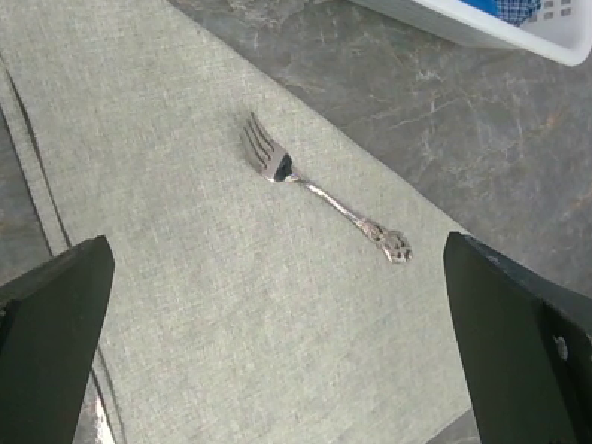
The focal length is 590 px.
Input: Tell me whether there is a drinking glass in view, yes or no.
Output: No, there is no drinking glass in view.
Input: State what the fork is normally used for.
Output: It is normally used for picking up and eating food.
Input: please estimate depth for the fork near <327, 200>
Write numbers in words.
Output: seventeen inches
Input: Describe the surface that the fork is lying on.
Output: The fork is lying on a pale grey-green woven cloth.
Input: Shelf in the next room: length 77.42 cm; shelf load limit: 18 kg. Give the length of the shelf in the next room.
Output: 77.42 cm
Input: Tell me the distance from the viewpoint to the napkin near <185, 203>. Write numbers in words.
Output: fifteen inches
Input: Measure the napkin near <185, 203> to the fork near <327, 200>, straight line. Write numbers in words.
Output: five inches
